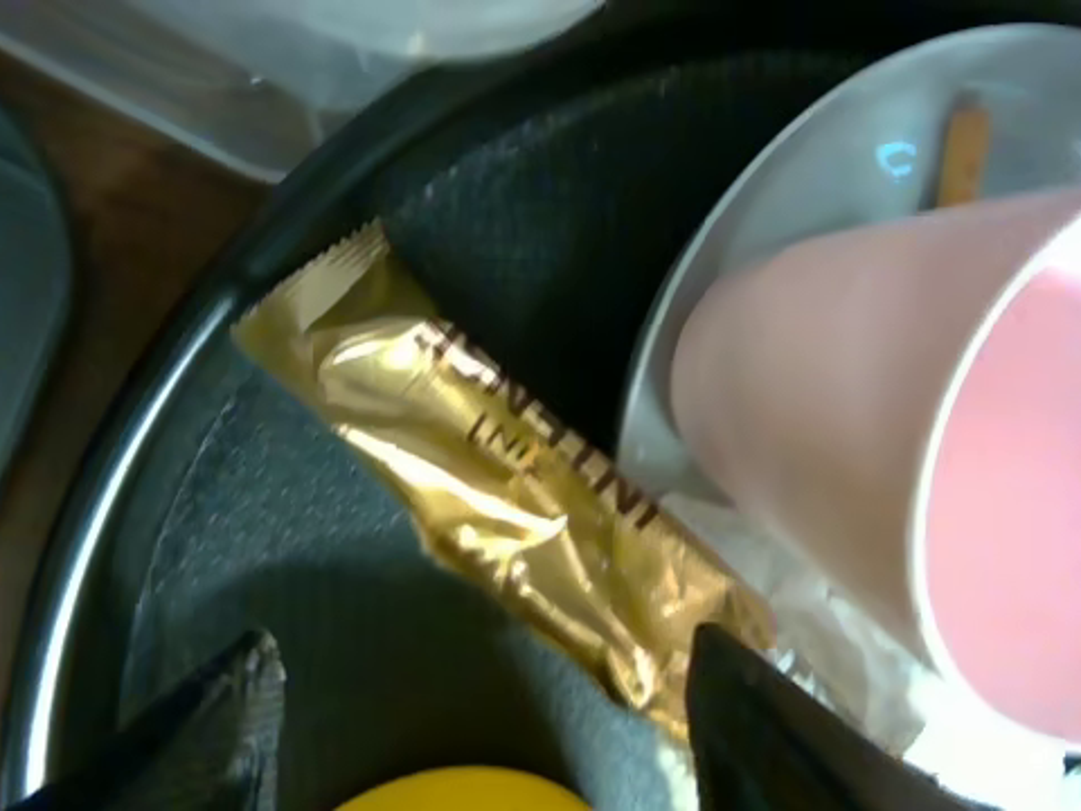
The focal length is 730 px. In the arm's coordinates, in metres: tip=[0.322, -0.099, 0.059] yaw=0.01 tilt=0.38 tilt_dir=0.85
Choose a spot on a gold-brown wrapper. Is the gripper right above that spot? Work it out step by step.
Gold-brown wrapper: pixel (512, 483)
Spot straight below the gripper: (424, 546)
Gap right in the image ≈ 0.015 m
Gap up in the image ≈ 0.013 m
Image right, in the arm's axes = (cos(yaw), sin(yaw)) = (cos(0.01), sin(0.01)) = (1.000, 0.010)
Image up, in the arm's axes = (-sin(yaw), cos(yaw)) = (-0.010, 1.000)
Move = gap right × image right + gap up × image up = 0.015 × (1.000, 0.010) + 0.013 × (-0.010, 1.000) = (0.015, 0.013) m
New position = tip + move = (0.322, -0.099) + (0.015, 0.013) = (0.337, -0.086) m
Length of the move = √(0.015² + 0.013²) = 0.01985 m
Lined up (within 0.02 m)? 0.01985 < 0.02, so yes
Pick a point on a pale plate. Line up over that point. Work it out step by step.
Pale plate: pixel (827, 206)
Spot straight below the gripper: (424, 546)
Gap right in the image ≈ 0.098 m
Gap up in the image ≈ 0.067 m
Image right, in the arm's axes = (cos(yaw), sin(yaw)) = (cos(0.01), sin(0.01)) = (1.000, 0.010)
Image up, in the arm's axes = (-sin(yaw), cos(yaw)) = (-0.010, 1.000)
Move = gap right × image right + gap up × image up = 0.098 × (1.000, 0.010) + 0.067 × (-0.010, 1.000) = (0.097, 0.068) m
New position = tip + move = (0.322, -0.099) + (0.097, 0.068) = (0.419, -0.031) m
Length of the move = √(0.097² + 0.068²) = 0.118 m
Lined up before the move (within 0.02 m)? 0.118 ≥ 0.02, so no
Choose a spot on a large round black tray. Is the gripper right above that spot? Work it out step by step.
Large round black tray: pixel (109, 519)
Spot straight below the gripper: (424, 546)
Gap right in the image ≈ -0.055 m
Gap up in the image ≈ 0.008 m
Image right, in the arm's axes = (cos(yaw), sin(yaw)) = (cos(0.01), sin(0.01)) = (1.000, 0.010)
Image up, in the arm's axes = (-sin(yaw), cos(yaw)) = (-0.010, 1.000)
Move = gap right × image right + gap up × image up = -0.055 × (1.000, 0.010) + 0.008 × (-0.010, 1.000) = (-0.055, 0.007) m
New position = tip + move = (0.322, -0.099) + (-0.055, 0.007) = (0.267, -0.092) m
Length of the move = √((-0.055)² + 0.007²) = 0.055 m
Lined up (within 0.02 m)? 0.055 ≥ 0.02, so no
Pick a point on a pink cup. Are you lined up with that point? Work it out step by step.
Pink cup: pixel (962, 476)
Spot straight below the gripper: (424, 546)
Gap right in the image ≈ 0.091 m
Gap up in the image ≈ 0.016 m
Image right, in the arm's axes = (cos(yaw), sin(yaw)) = (cos(0.01), sin(0.01)) = (1.000, 0.010)
Image up, in the arm's axes = (-sin(yaw), cos(yaw)) = (-0.010, 1.000)
Move = gap right × image right + gap up × image up = 0.091 × (1.000, 0.010) + 0.016 × (-0.010, 1.000) = (0.091, 0.017) m
New position = tip + move = (0.322, -0.099) + (0.091, 0.017) = (0.413, -0.082) m
Length of the move = √(0.091² + 0.017²) = 0.093 m
Lined up (within 0.02 m)? 0.093 ≥ 0.02, so no
